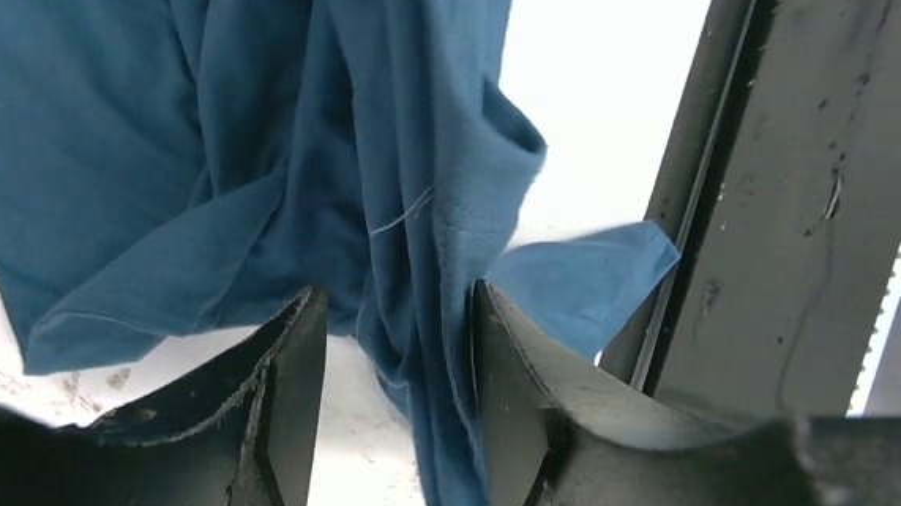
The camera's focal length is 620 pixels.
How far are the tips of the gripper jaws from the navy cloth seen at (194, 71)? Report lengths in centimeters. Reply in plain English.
Straight-line range from the fingertips to the navy cloth seen at (194, 71): 15.2 cm.
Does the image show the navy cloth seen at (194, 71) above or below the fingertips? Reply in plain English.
The navy cloth seen at (194, 71) appears above the fingertips in the image.
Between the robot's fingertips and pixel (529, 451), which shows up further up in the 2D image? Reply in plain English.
In the 2D image, the robot's fingertips appear further up.
